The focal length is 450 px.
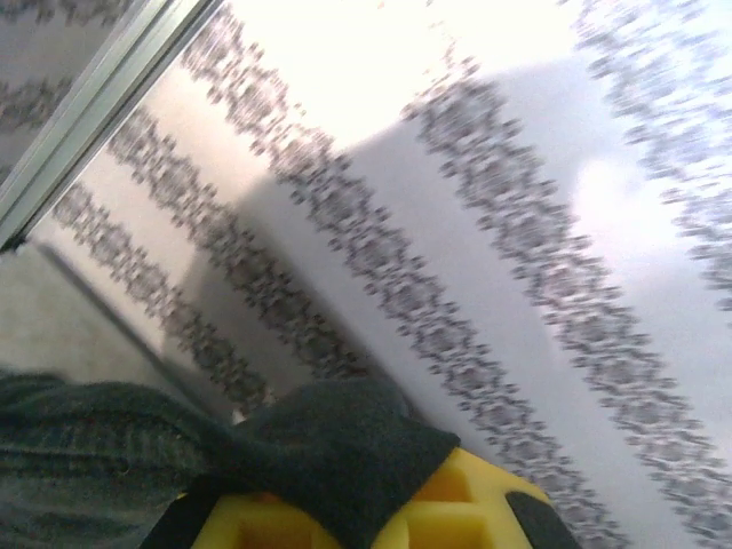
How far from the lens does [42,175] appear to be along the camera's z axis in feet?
1.55

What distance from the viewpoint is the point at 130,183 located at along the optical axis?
0.48m

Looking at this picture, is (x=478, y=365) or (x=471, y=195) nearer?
(x=471, y=195)

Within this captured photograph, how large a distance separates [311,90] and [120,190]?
0.813ft

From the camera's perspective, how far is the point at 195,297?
53.4 centimetres

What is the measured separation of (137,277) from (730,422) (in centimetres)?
66.1

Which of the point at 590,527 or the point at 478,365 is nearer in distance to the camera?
the point at 478,365

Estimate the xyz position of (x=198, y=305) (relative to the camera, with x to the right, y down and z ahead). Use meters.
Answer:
(-0.192, 0.033, 0.539)

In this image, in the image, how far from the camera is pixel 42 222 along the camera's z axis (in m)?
0.53

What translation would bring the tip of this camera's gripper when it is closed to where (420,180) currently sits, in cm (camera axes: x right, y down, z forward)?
(5.5, -12.3, 31.1)

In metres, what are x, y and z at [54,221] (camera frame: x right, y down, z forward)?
(-0.361, -0.068, 0.529)

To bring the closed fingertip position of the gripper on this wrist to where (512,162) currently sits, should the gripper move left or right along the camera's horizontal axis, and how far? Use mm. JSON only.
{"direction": "right", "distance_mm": 129}

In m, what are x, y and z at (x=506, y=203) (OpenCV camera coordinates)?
(0.130, -0.066, 0.396)

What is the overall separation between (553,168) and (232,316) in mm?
376

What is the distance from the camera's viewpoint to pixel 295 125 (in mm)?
408

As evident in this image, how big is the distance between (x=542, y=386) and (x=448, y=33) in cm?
35.5

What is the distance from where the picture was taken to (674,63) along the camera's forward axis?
31.9 cm

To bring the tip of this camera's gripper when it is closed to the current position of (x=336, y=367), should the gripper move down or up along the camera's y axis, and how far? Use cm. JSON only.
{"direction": "down", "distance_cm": 7.2}

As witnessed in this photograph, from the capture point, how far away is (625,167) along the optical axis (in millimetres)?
359

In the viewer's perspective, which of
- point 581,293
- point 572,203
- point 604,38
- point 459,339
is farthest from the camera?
point 459,339

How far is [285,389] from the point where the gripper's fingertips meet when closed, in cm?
49.8

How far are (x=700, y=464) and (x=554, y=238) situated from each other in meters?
0.31

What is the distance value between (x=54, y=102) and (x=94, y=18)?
10.4 centimetres

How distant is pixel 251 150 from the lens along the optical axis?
429 millimetres

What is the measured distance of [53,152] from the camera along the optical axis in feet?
1.48

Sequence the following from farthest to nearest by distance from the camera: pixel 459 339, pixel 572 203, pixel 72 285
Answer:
pixel 72 285
pixel 459 339
pixel 572 203

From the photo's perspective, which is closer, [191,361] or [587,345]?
[587,345]
